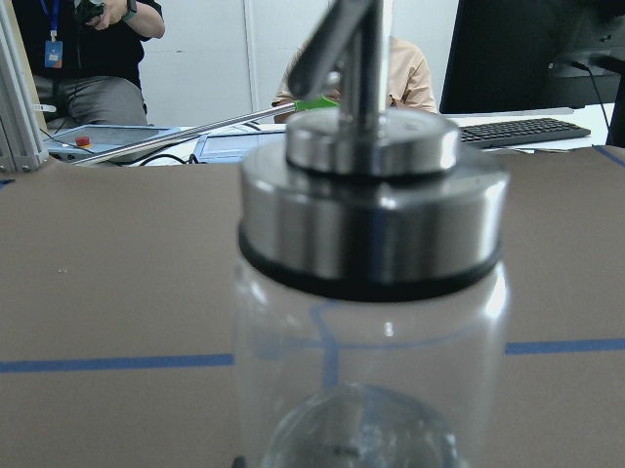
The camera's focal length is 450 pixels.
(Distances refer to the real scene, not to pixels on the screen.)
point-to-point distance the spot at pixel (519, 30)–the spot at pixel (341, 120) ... 20.1 in.
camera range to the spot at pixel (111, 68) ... 61.1 in.
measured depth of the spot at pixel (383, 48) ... 12.1 in.
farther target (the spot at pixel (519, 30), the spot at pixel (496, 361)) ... The spot at pixel (519, 30).
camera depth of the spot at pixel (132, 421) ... 9.4 in.
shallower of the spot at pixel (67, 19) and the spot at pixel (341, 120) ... The spot at pixel (341, 120).
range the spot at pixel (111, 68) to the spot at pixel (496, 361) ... 64.7 in.
